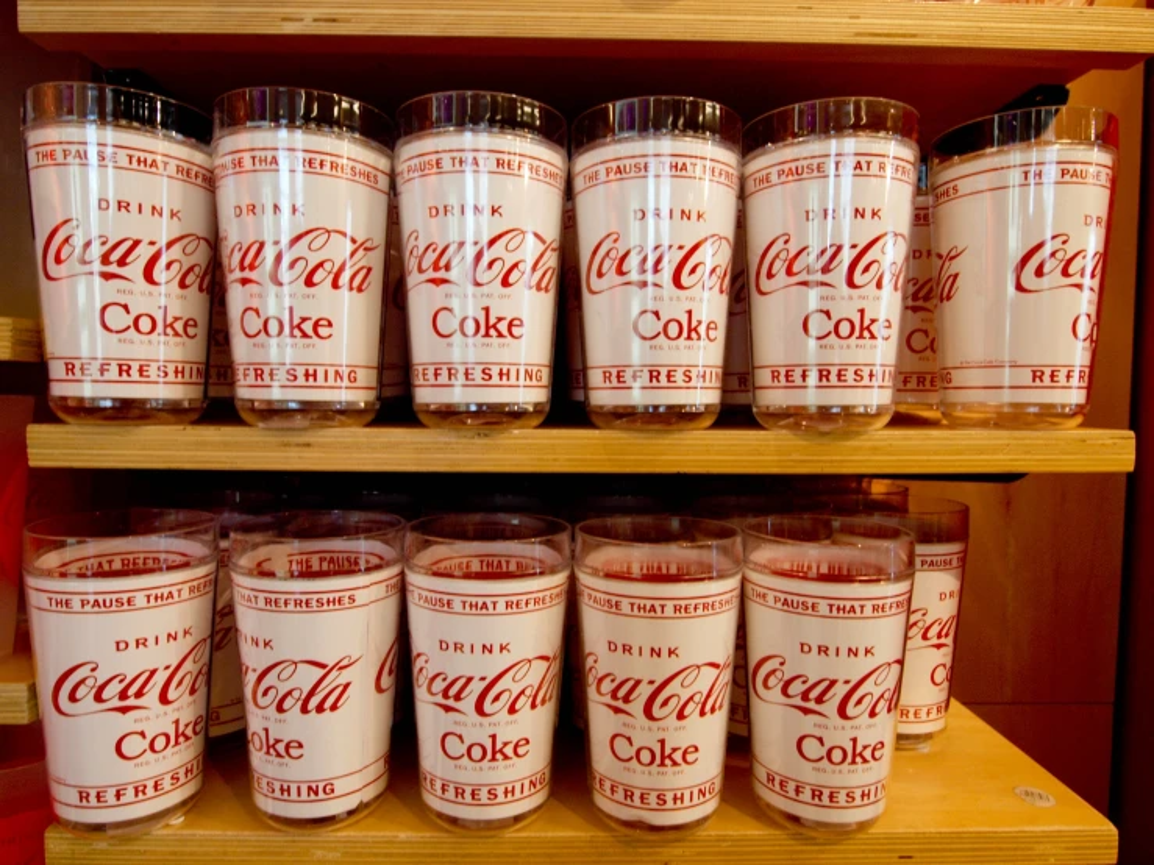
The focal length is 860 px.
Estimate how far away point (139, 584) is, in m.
0.38
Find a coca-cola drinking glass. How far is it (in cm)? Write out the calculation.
Position in the image: (122, 250)
Edge pixels: (103, 85), (138, 422)
Apparent span = √((138 - 103)² + (422 - 85)²) = 339 px
Real span ≈ 14.8 cm
Distance from the camera = focal length × real span / apparent span = 860 × 14.8 / 339 = 37.5 cm
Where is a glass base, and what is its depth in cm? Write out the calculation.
Position in the image: (127, 411)
Edge pixels: (49, 406), (203, 411)
Apparent span = √((203 - 49)² + (411 - 406)²) = 154 px
Real span ≈ 6.9 cm
Distance from the camera = focal length × real span / apparent span = 860 × 6.9 / 154 = 38.5 cm
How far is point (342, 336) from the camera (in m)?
0.38
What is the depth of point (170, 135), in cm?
38.0
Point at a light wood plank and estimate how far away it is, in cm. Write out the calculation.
Position in the image: (591, 448)
Edge pixels: (28, 448), (1129, 456)
Apparent span = √((1129 - 28)² + (456 - 448)²) = 1101 px
Real span ≈ 49.8 cm
Distance from the camera = focal length × real span / apparent span = 860 × 49.8 / 1101 = 38.9 cm
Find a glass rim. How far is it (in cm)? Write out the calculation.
Position in the image: (119, 512)
Edge pixels: (24, 530), (216, 519)
Apparent span = √((216 - 24)² + (530 - 519)²) = 192 px
Real span ≈ 9.3 cm
Distance from the camera = focal length × real span / apparent span = 860 × 9.3 / 192 = 41.7 cm
